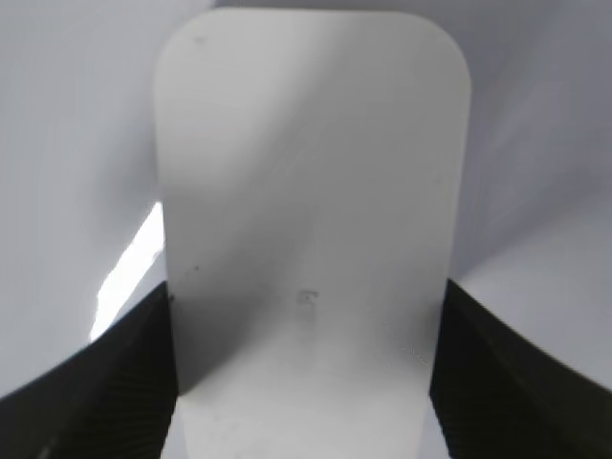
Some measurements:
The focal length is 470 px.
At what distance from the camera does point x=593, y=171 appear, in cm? 12.6
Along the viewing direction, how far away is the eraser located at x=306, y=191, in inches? 3.9
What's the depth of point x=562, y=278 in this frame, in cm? 13.9
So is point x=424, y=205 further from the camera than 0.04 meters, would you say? yes
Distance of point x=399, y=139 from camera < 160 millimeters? yes
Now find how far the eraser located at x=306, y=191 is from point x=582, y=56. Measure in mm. 76
